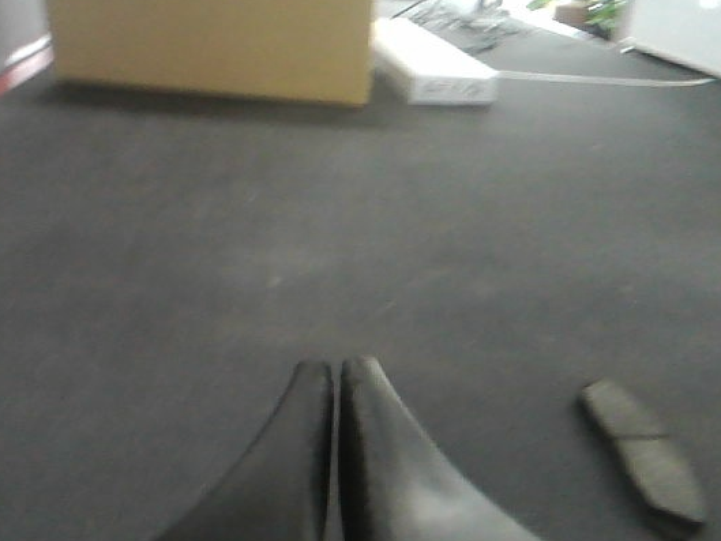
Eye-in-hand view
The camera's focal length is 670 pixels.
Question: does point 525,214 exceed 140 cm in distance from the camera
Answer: no

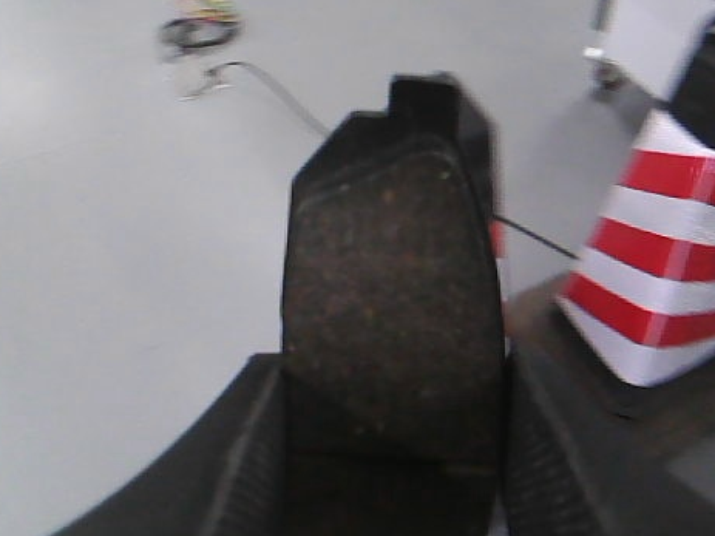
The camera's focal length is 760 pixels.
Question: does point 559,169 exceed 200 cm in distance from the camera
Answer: no

